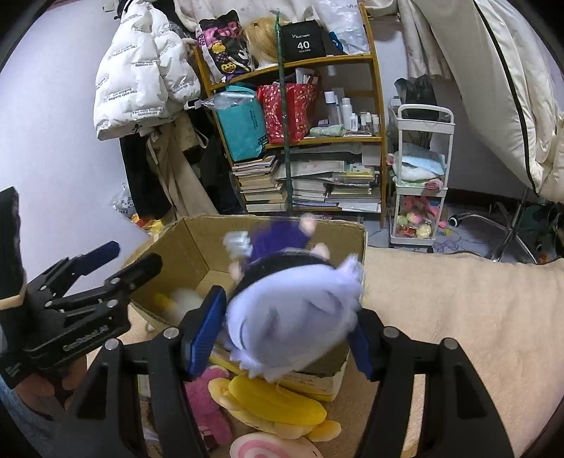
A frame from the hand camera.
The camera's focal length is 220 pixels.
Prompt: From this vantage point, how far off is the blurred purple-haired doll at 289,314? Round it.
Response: roughly 0.08 m

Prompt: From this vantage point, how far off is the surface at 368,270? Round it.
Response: roughly 0.29 m

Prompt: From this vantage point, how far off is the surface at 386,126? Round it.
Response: roughly 0.70 m

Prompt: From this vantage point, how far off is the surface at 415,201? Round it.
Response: roughly 0.87 m

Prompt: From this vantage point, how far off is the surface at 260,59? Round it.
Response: roughly 0.68 m

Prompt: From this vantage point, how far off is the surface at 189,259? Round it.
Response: roughly 0.30 m

